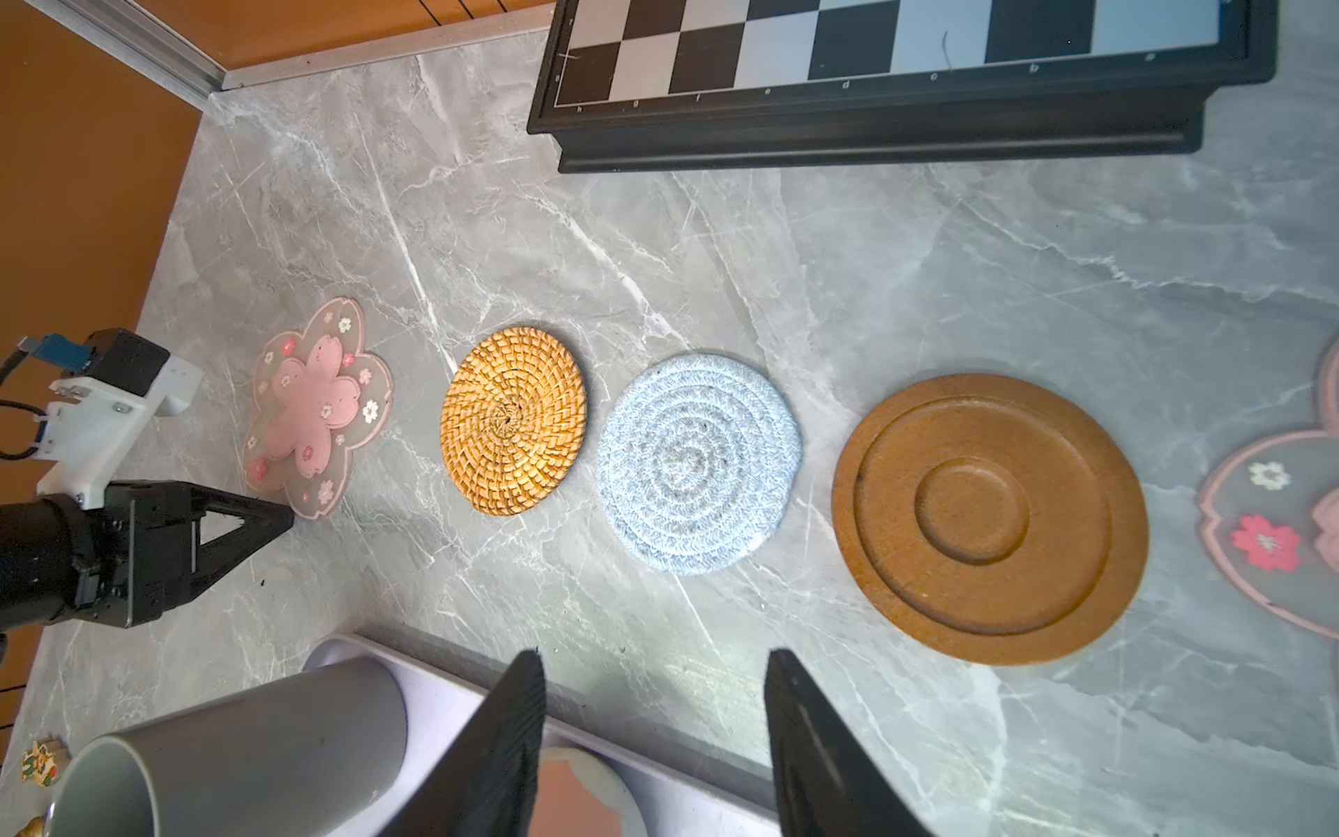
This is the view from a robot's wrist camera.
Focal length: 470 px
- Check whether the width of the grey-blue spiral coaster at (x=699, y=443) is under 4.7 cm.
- No
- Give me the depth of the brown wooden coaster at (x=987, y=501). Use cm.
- Depth: 20 cm.
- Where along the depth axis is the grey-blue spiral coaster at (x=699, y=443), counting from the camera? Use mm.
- It's roughly 242 mm from the lens.
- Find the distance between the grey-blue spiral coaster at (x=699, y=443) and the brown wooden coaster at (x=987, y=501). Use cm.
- Around 13 cm, point to point.
